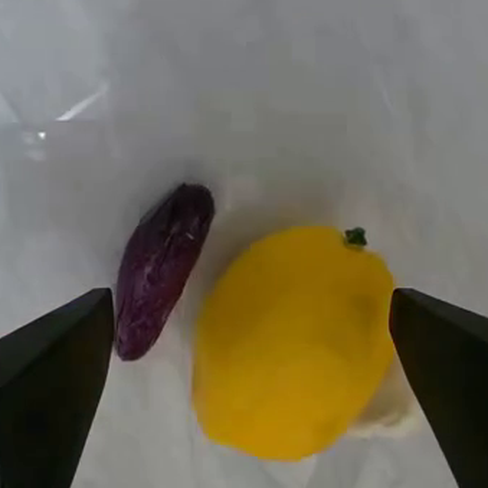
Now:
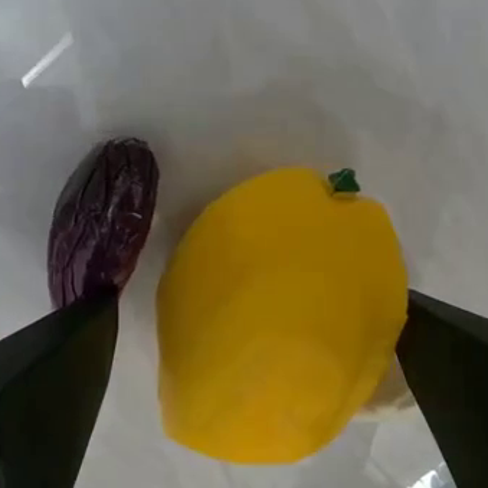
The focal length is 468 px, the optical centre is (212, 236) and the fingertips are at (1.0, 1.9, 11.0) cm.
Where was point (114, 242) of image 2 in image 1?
[171, 259]
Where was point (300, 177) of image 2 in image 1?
[323, 231]
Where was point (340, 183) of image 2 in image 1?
[353, 237]
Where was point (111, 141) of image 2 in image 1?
[184, 183]
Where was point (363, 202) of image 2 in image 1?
[368, 253]
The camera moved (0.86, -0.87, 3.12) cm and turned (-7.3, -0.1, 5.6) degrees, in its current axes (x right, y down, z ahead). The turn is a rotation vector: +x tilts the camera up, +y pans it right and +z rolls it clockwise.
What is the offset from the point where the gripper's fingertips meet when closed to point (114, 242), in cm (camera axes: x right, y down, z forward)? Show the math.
Match in image 1: (171, 259)
Lens distortion: small
With the camera's turn undone = (171, 259) rotated by (7.3, 0.1, -5.6) degrees = (171, 203)
Shift in x = 171 - 114 = 57 px
Pixels from centre = 171 - 212 = -41 px
Depth = (focal length · move right - pixels from centre · move ahead) / shift = (468 · 0.86 - (-41) · 3.12) / 57 = (402.48 - (-127.92)) / 57 = 530.4 / 57 = 9.3 cm
Right of the camera = (x - centre x) · depth / focal length = (114 - 212) · 9.3 / 468 = -1.9 cm
Down from the camera = (y - centre y) · depth / focal length = (242 - 236) · 9.3 / 468 = 0.1 cm
Offset = (right, down, depth) - fingertips = (-1.9, 0.1, 9.3) - (1.0, 1.9, 11.0) = (-2.9, -1.8, -1.7) cm
Would closing now pinch that exact spot? no
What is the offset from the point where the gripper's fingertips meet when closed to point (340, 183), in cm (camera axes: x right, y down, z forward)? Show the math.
Match in image 1: (353, 237)
Lens distortion: small
With the camera's turn undone = (353, 237) rotated by (7.3, 0.1, -5.6) degrees = (352, 163)
Shift in y = 163 - 183 = -20 px
Pixels from centre = 163 - 236 = -73 px
Depth = (focal length · move down - pixels from centre · move ahead) / shift = (468 · (-0.87) - (-73) · 3.12) / (-20) = (-407.16 - (-227.76)) / (-20) = -179.4 / (-20) = 9.0 cm
Right of the camera = (x - centre x) · depth / focal length = (340 - 212) · 9.0 / 468 = 2.5 cm
Down from the camera = (y - centre y) · depth / focal length = (183 - 236) · 9.0 / 468 = -1.0 cm
Offset = (right, down, depth) - fingertips = (2.5, -1.0, 9.0) - (1.0, 1.9, 11.0) = (1.5, -2.9, -2.0) cm
Would closing now pinch that exact spot? no
